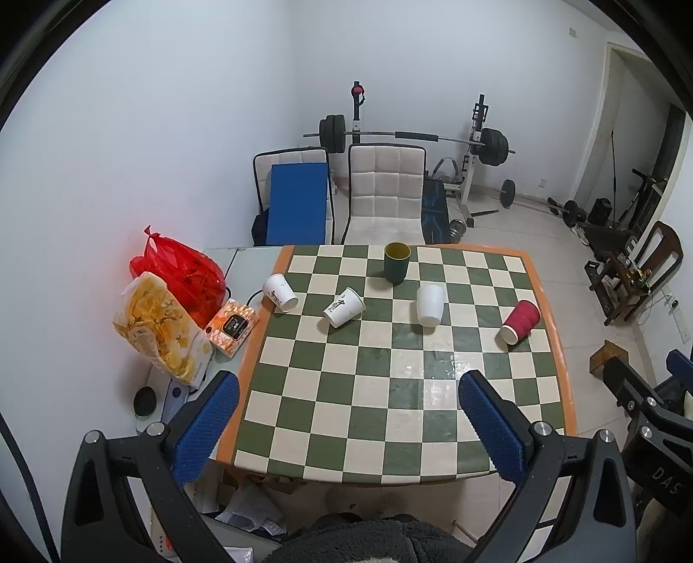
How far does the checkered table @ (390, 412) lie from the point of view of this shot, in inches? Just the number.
20.5
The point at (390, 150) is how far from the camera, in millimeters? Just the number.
1162
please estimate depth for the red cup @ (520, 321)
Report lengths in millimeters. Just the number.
567
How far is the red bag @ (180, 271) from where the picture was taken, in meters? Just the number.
0.581
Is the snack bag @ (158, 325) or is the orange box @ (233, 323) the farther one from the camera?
orange box
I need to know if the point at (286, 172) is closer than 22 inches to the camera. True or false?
False.
